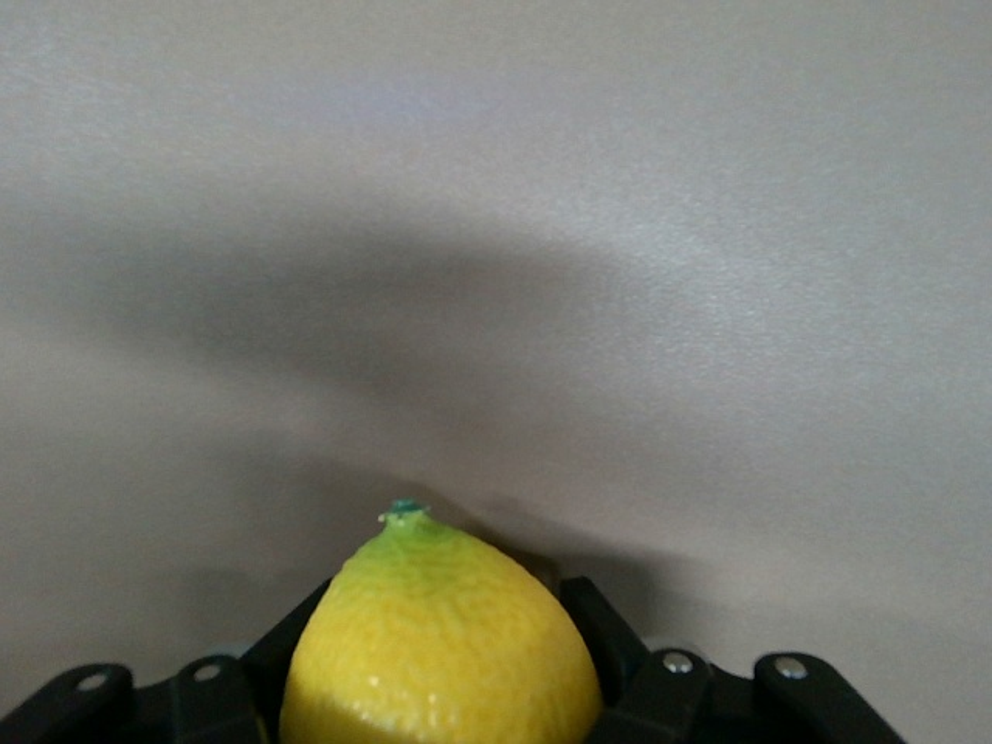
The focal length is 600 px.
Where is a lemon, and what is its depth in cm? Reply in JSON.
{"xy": [431, 644], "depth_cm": 10.4}
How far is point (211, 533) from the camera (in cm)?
14.7
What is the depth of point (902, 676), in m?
0.147
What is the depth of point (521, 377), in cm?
13.9
